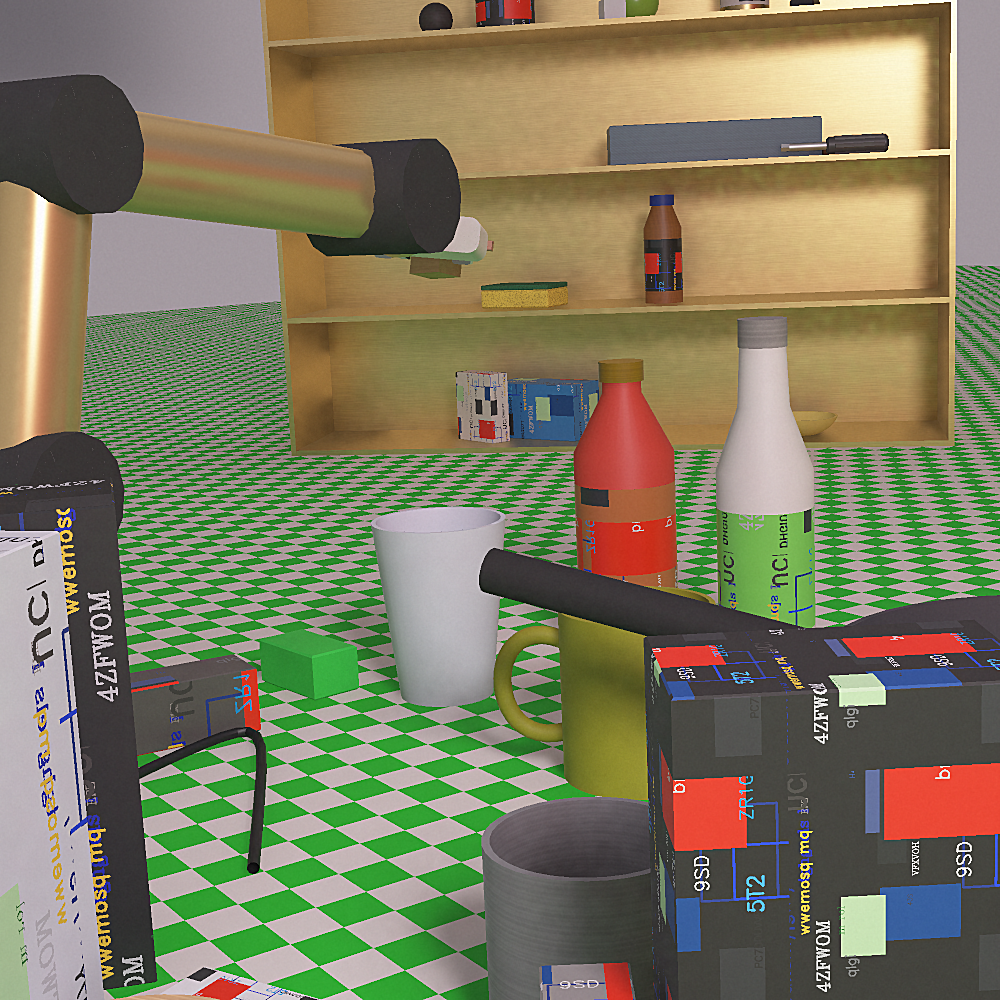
the block @ (309, 664) depth estimate (metres) = 1.03
the cup @ (440, 601) depth estimate (metres) = 0.99
point (843, 47) depth estimate (metres) = 2.02
point (893, 948) depth estimate (metres) = 0.43
point (142, 143) depth estimate (metres) = 1.04
the bottle @ (765, 488) depth estimate (metres) = 0.97
